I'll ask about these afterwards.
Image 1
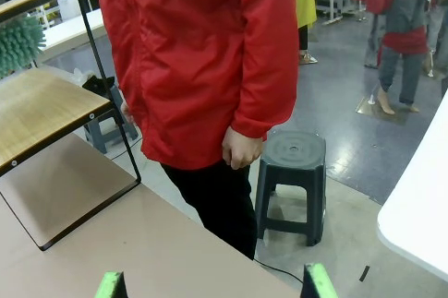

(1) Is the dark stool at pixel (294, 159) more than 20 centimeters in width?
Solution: yes
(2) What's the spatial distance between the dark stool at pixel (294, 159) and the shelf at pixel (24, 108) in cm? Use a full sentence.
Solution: The distance from the dark stool at pixel (294, 159) to the shelf at pixel (24, 108) is 101.4 centimeters.
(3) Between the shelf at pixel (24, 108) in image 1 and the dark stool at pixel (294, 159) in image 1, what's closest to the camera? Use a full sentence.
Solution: Looking at the shelf at pixel (24, 108) in image 1 and the dark stool at pixel (294, 159) in image 1, the camera sits closer to the shelf.
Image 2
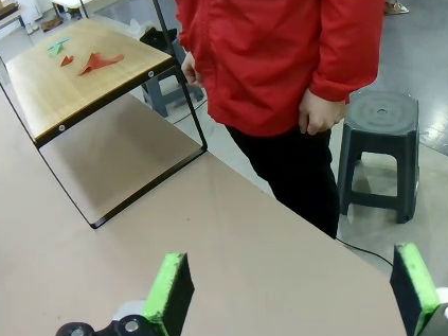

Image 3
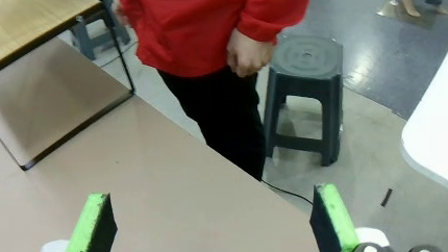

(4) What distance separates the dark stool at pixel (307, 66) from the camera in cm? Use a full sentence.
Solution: The camera is separated from the dark stool at pixel (307, 66) by 127.4 centimeters.
